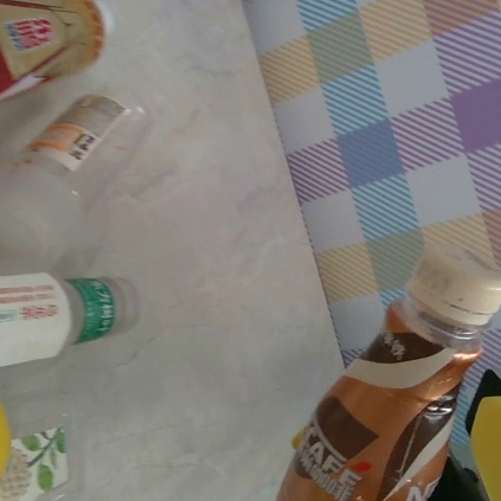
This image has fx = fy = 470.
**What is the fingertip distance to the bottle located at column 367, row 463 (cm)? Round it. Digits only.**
12

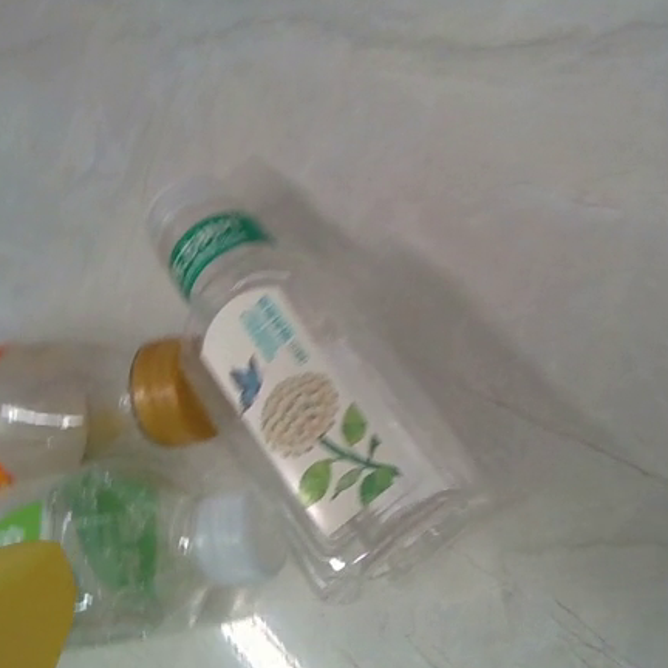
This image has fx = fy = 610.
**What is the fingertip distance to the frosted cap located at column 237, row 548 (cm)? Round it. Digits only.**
10

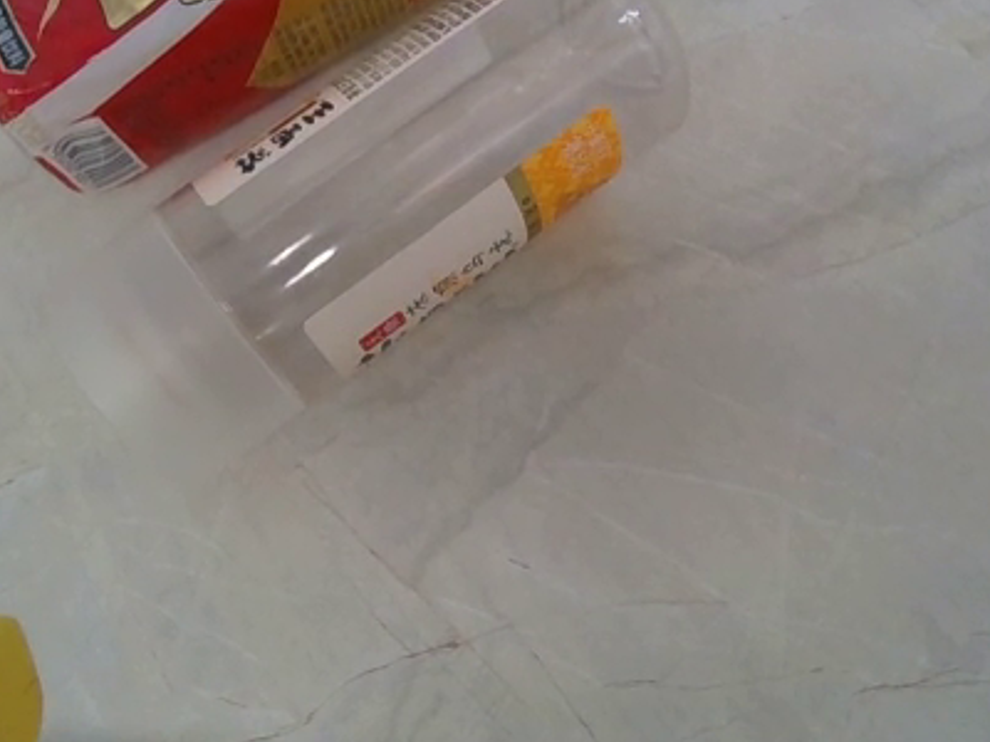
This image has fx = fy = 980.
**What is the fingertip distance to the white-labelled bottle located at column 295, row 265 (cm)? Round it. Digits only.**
13

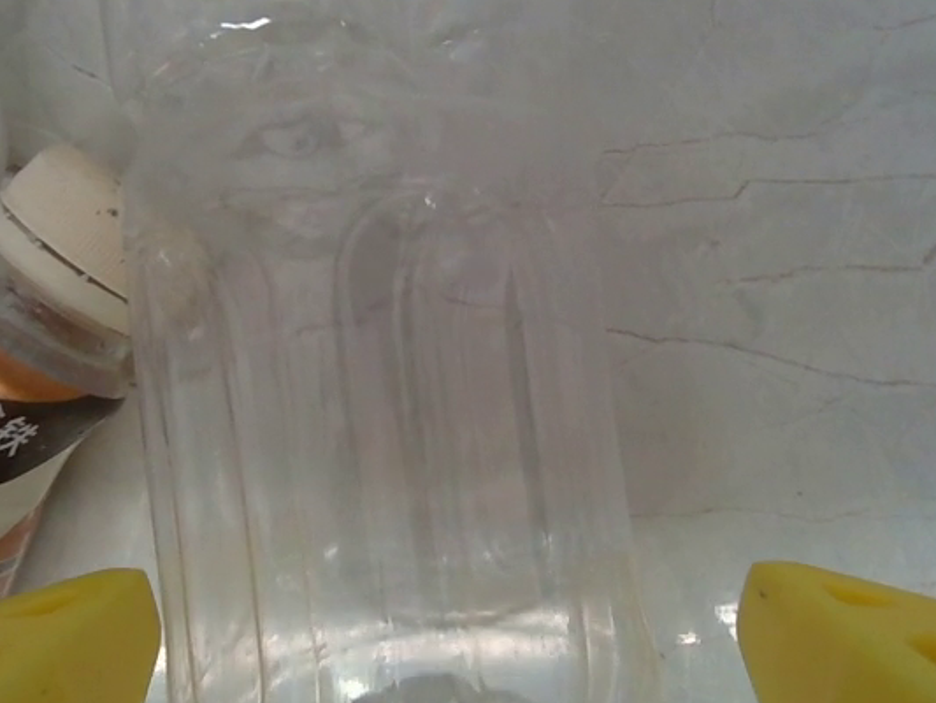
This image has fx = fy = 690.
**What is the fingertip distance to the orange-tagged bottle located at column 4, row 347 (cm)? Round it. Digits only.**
7

